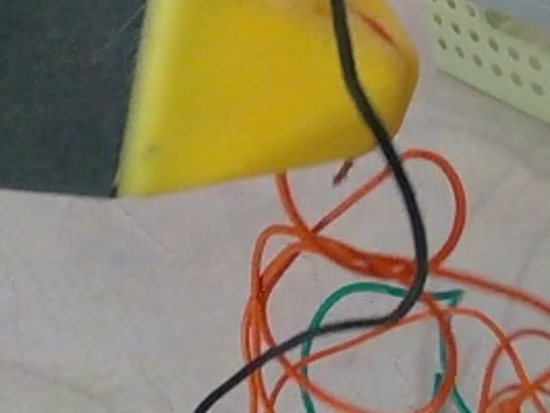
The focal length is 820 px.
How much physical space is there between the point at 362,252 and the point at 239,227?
70mm

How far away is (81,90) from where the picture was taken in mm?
106

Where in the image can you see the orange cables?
(374, 264)

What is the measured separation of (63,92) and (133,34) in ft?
0.05

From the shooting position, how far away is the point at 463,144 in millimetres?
423

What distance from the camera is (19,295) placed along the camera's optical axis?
1.343 feet

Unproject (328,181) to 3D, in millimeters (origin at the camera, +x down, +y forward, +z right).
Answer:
(-13, 424, 28)

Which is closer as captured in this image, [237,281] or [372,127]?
[372,127]

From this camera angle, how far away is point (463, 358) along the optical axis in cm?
32.2

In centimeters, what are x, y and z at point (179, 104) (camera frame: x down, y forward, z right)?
(-1.3, 10.2, -1.2)

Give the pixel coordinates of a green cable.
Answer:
(328,306)

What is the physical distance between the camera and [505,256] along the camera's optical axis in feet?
1.17

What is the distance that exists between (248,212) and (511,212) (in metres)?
0.13

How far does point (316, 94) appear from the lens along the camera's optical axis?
10.6 centimetres

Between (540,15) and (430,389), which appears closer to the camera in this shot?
(430,389)

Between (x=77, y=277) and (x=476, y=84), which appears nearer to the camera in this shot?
(x=77, y=277)

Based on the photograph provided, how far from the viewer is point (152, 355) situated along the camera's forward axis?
0.36 meters

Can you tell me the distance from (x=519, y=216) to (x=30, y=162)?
0.30 metres

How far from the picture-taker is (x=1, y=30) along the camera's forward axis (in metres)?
0.11
